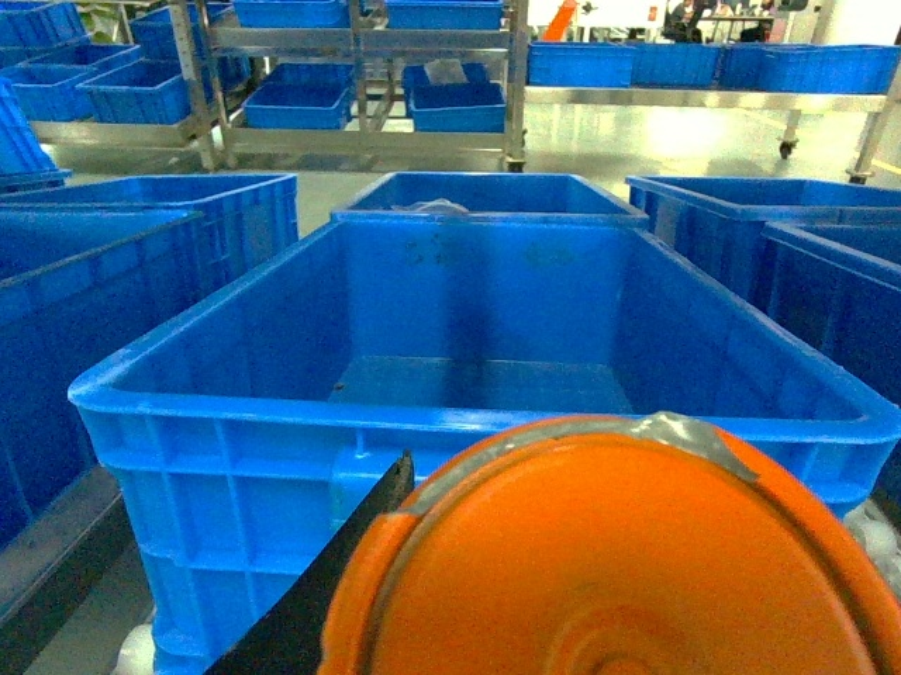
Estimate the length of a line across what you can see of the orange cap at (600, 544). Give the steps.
Actual span ≈ 6.8 cm
Edges: (359, 544), (858, 544)
Apparent span = 858 − 359 = 499 px
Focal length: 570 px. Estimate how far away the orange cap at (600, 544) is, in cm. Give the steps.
Depth = focal length × actual span / apparent span = 570 × 6.8 / 499 = 7.8 cm
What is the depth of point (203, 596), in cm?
24.3
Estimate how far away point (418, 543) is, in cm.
7.9
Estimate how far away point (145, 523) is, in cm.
23.8
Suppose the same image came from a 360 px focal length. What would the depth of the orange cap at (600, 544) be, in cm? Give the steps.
Depth = focal length × actual span / apparent span = 360 × 6.8 / 499 = 4.9 cm
